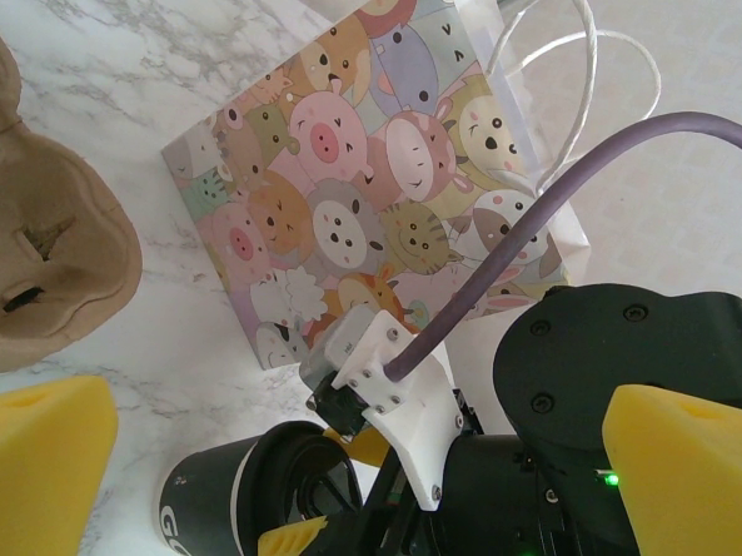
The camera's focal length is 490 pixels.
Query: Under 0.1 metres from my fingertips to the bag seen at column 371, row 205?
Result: no
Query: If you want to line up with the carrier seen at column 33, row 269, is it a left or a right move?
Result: left
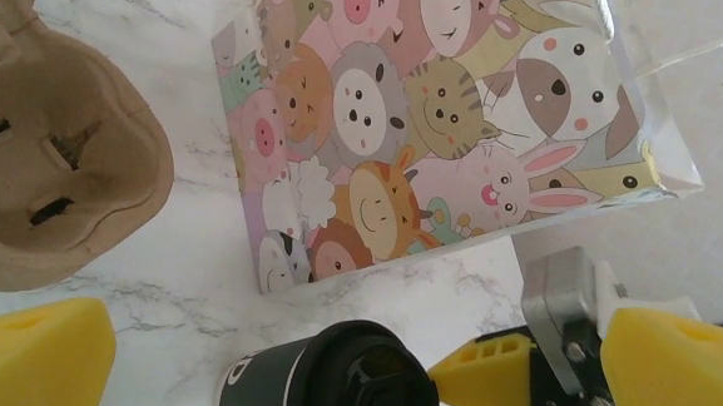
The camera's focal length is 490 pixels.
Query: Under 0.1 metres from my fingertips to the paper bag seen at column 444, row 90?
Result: no
